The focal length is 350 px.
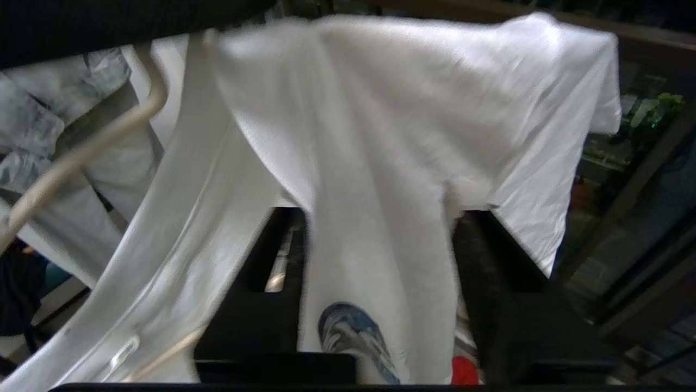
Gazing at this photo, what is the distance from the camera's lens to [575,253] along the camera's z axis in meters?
0.73

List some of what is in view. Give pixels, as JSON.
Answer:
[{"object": "shirt", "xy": [381, 136]}]

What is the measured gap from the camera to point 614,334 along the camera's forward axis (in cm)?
78.2
